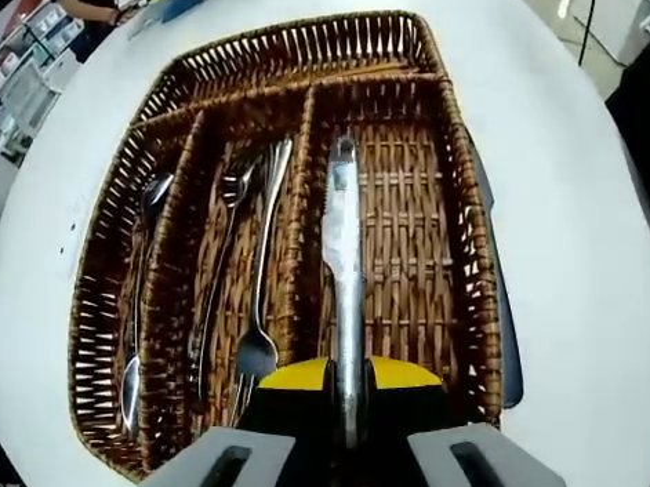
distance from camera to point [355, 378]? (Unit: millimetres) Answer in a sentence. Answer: Seen from the camera, point [355, 378] lies at a depth of 105 millimetres.
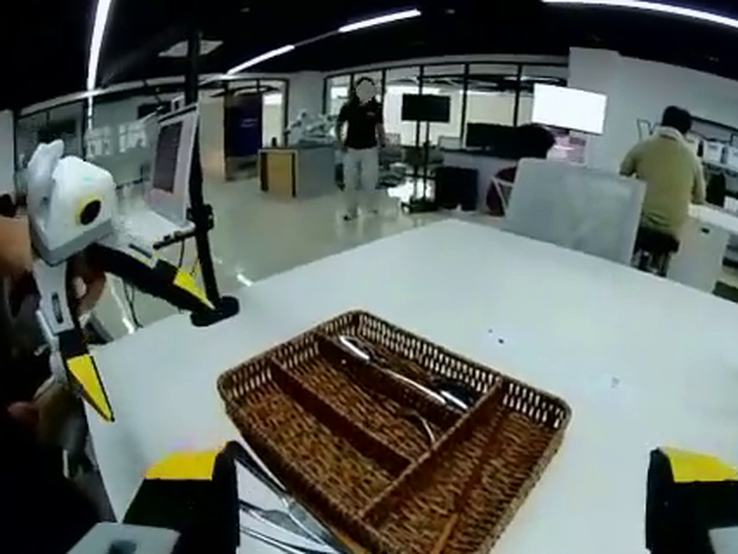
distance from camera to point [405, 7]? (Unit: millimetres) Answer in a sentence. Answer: Seen from the camera, point [405, 7] lies at a depth of 4171 millimetres.
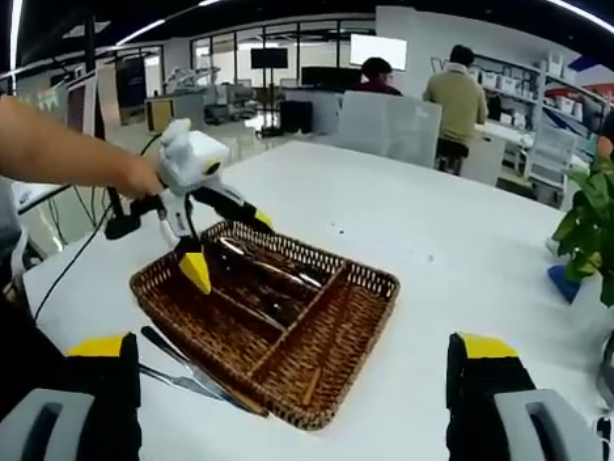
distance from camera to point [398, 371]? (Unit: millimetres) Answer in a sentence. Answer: Seen from the camera, point [398, 371] lies at a depth of 323 millimetres.
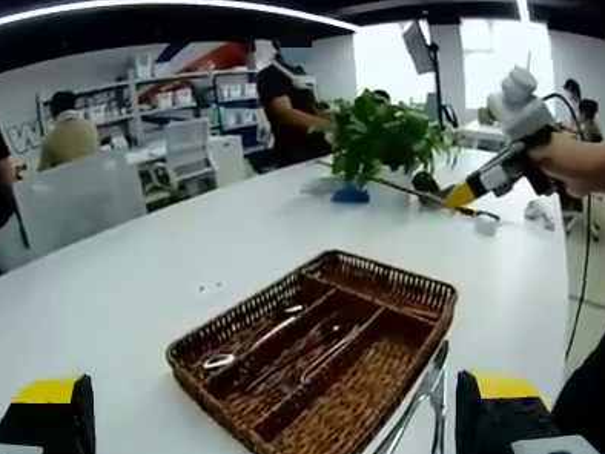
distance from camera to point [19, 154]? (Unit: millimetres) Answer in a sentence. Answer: Seen from the camera, point [19, 154] lies at a depth of 3724 millimetres.
